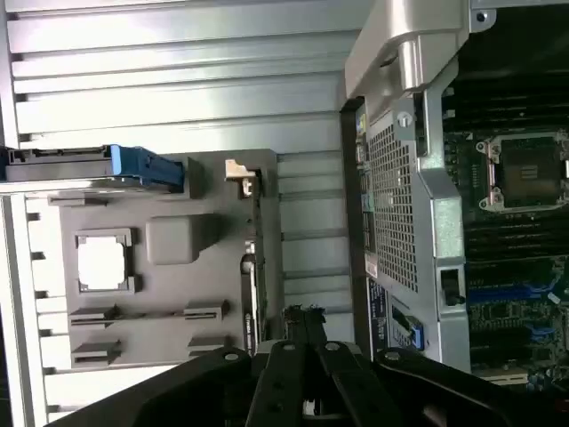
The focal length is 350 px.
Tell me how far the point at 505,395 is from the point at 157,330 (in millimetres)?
327

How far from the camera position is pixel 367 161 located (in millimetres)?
306

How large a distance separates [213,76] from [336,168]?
0.502ft

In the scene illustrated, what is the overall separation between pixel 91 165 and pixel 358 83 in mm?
192

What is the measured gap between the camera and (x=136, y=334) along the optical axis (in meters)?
0.35

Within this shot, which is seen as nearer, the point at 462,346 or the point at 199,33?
the point at 462,346

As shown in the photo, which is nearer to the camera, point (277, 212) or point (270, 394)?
point (270, 394)

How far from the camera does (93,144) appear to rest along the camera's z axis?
350 mm

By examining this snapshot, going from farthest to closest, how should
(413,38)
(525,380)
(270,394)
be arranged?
(525,380)
(413,38)
(270,394)

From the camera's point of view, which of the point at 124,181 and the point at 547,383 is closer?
the point at 124,181

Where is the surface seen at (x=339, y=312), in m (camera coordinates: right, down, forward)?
(0.056, 0.096, 0.354)

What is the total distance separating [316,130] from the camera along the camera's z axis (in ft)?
1.14

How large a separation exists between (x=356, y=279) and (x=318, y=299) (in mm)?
44

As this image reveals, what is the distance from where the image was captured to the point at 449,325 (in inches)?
7.48

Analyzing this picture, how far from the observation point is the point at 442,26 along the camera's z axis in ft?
0.60

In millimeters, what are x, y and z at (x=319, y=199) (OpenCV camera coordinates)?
(36, -18, 351)

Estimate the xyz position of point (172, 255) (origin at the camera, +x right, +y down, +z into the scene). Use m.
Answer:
(-0.066, 0.023, 0.208)

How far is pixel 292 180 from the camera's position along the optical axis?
351mm

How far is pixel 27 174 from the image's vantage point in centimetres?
19.9

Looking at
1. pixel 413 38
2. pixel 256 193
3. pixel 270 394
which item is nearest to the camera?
pixel 270 394

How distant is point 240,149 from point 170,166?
0.09 meters

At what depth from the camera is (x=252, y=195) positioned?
0.27 meters

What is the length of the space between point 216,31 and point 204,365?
33.9 cm
